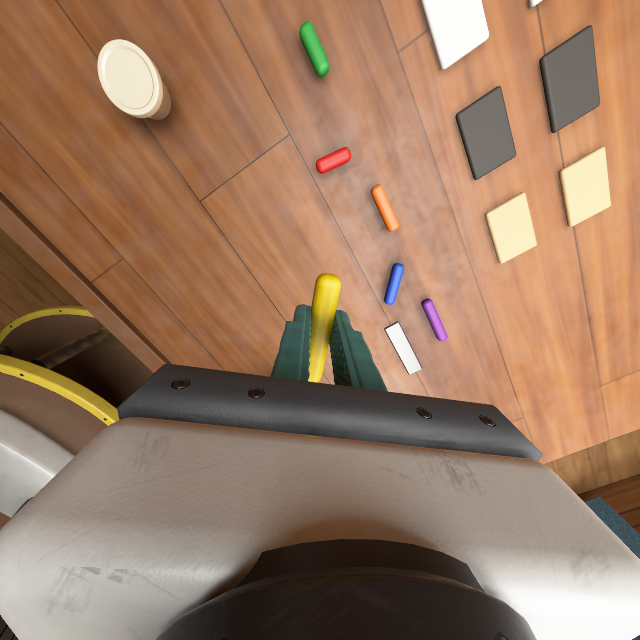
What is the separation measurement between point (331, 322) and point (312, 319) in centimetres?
1.4

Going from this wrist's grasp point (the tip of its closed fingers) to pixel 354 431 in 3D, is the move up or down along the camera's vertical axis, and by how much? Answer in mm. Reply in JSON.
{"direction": "down", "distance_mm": 27}

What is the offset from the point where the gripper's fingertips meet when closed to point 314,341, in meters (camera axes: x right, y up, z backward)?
(-0.004, -0.015, 0.013)

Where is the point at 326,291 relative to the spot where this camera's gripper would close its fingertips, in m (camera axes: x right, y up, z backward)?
(0.005, 0.020, 0.028)

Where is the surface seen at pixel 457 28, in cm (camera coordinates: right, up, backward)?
(16.3, 34.5, -27.6)

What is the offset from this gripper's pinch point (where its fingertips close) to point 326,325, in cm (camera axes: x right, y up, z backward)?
(0.5, -0.3, 1.8)

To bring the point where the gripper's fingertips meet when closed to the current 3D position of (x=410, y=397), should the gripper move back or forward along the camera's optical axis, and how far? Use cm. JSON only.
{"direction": "back", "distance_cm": 10.9}

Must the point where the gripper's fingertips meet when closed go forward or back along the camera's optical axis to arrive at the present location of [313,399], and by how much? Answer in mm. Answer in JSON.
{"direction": "back", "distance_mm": 118}

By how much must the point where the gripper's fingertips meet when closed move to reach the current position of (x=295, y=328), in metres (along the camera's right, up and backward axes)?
(-0.014, -0.004, 0.050)

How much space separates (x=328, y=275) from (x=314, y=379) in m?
0.083

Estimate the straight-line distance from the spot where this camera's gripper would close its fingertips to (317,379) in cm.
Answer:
4.6

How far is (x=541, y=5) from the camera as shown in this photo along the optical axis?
0.906 feet

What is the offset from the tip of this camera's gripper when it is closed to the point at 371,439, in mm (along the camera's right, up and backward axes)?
(13, -30, 126)

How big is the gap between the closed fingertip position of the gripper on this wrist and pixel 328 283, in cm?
3.9

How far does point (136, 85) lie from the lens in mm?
262

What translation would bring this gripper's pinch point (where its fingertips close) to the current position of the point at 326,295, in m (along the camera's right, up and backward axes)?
(0.005, 0.018, 0.027)

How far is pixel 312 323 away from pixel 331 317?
0.047 feet

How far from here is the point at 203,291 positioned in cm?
39.7

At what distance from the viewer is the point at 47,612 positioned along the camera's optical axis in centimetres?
3.2

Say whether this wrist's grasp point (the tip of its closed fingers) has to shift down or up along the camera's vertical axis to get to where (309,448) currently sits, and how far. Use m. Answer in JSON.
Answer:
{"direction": "down", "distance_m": 0.027}
